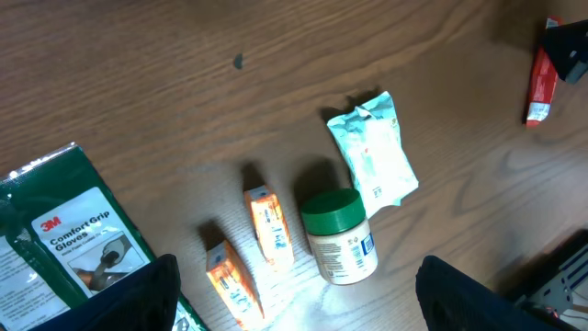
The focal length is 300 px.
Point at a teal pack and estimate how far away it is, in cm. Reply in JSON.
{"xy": [364, 129], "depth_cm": 32.6}
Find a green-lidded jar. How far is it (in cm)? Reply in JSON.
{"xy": [333, 211], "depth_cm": 28.7}
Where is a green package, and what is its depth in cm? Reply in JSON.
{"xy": [74, 245], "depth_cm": 27.1}
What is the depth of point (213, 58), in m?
0.300
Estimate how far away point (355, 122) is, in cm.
32.9
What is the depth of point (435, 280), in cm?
8.3
